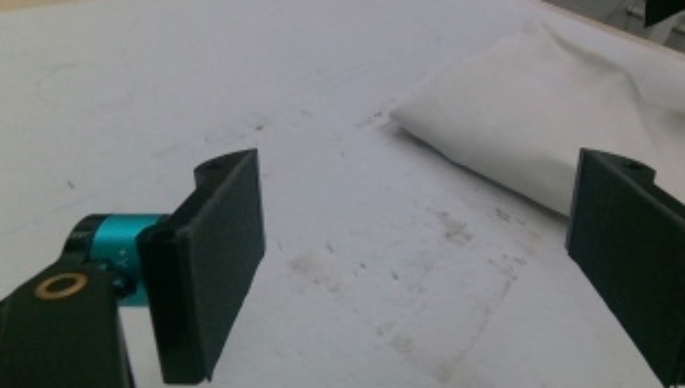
**Find the depth of the point at 364,87.**
roughly 32.3 centimeters

**What's the distance from my viewpoint to the point at 283,225?**
roughly 21.3 centimeters

**Estimate how far from the lens the point at 536,7 is.**
roughly 54.0 centimeters

